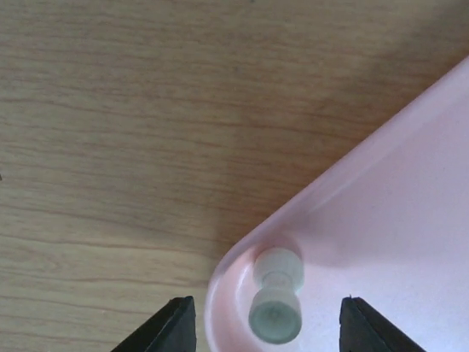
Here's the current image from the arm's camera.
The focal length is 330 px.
In the gripper frame, the pink tray at pixel (421, 225)'s up/down displacement from the approach line is 1.8 centimeters up.
Measured along the approach axis, the fingertips are short of the pink tray at pixel (421, 225) by 2.1 centimeters.
The arm's lateral step to align the jaws with the pink tray at pixel (421, 225) is 4.9 centimeters to the right.
